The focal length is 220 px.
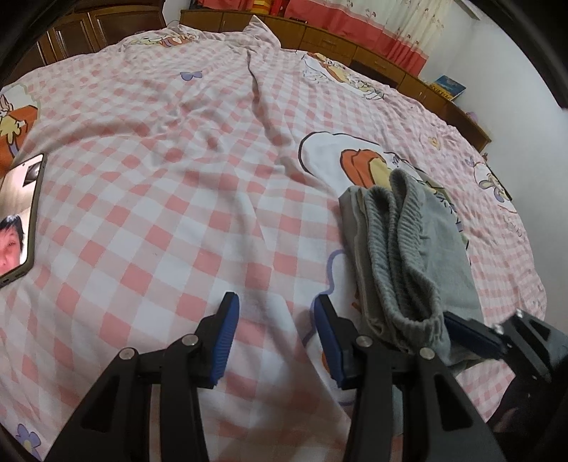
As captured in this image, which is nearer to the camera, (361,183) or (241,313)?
(241,313)

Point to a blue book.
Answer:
[449,87]

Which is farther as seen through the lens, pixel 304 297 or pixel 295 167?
pixel 295 167

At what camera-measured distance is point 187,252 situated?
133mm

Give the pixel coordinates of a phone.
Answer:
(17, 220)

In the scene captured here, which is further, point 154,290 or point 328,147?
point 328,147

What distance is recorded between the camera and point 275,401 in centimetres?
9.7

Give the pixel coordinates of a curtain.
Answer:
(408, 28)

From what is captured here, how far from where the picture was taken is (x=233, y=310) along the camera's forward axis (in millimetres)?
107

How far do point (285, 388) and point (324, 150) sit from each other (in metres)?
0.27

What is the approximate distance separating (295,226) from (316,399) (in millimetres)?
124

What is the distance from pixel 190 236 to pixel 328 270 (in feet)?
0.33

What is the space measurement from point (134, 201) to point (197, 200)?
51 mm

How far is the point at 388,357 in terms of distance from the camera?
0.210ft

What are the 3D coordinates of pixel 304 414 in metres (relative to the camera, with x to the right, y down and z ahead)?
(0.017, 0.100, 0.097)

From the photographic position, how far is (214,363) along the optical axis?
0.226 ft

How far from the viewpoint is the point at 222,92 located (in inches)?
10.56

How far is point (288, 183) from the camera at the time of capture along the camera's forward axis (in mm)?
207

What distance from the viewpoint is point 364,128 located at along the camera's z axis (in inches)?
14.35

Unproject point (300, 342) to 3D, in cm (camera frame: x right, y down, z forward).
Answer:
(1.4, 5.5, 11.2)
